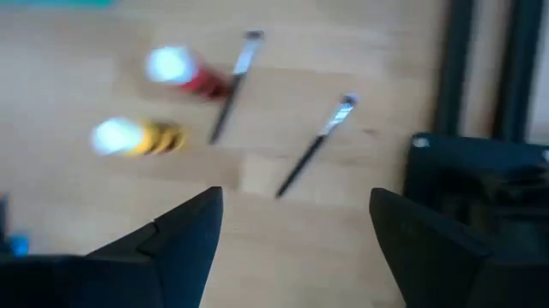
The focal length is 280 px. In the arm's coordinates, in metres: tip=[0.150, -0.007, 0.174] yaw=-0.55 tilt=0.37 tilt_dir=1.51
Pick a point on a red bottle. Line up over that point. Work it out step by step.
Red bottle: at (194, 77)
Spot straight below the gripper: (315, 164)
Gap right in the picture: about -0.099 m
Gap up in the picture: about 0.078 m
Picture right, in the arm's axes = (cos(yaw), sin(yaw)) = (cos(-0.55), sin(-0.55)) = (0.853, -0.523)
Picture up, in the arm's axes = (-sin(yaw), cos(yaw)) = (0.523, 0.853)
Move = gap right * picture right + gap up * picture up = -0.099 * (0.853, -0.523) + 0.078 * (0.523, 0.853) = (-0.044, 0.118) m
Goal = tip + move = (0.150, -0.007) + (-0.044, 0.118) = (0.106, 0.111) m
Distance to move = sqrt((-0.044)^2 + 0.118^2) = 0.126 m
Lined up already (within 0.02 m)? 0.126 >= 0.02, so no
